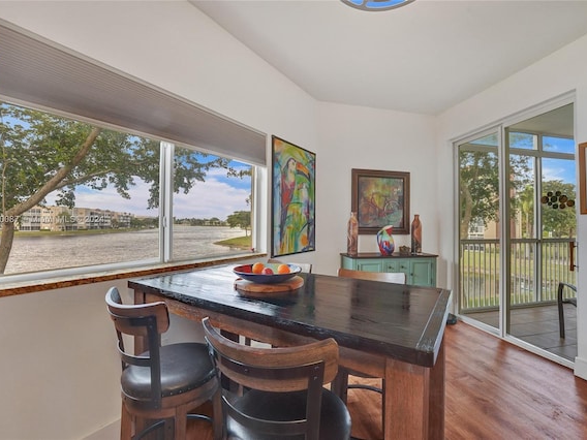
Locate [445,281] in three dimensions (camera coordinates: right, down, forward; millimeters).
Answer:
(2116, 853, 3817)

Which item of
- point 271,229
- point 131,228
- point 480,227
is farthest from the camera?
point 480,227

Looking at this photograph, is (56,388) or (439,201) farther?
(439,201)

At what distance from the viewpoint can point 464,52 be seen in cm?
255

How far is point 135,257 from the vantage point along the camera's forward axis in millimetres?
1906

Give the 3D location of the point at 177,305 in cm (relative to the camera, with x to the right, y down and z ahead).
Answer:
(-56, 42, 139)

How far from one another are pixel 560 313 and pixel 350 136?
2.98 meters

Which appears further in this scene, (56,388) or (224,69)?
(224,69)

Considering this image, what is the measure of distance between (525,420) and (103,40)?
11.1ft

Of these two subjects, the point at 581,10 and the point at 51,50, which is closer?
the point at 51,50

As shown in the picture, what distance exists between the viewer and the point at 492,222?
3.27m

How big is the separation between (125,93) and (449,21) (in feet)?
7.86

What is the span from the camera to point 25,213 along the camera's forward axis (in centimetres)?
141

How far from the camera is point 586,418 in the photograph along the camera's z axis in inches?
68.6

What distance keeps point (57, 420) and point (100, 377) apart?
0.75 feet

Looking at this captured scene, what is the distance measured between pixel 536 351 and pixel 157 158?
379 centimetres

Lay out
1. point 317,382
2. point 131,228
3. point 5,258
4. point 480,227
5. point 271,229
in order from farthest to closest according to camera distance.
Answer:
point 480,227 > point 271,229 > point 131,228 > point 5,258 > point 317,382

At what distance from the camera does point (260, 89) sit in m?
2.73

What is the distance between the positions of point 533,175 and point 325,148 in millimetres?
2303

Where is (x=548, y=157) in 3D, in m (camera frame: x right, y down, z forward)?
(2.58, -0.63, 2.75)

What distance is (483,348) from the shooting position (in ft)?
9.15

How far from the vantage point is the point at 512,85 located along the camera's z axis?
292 cm

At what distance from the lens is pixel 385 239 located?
3.53 metres
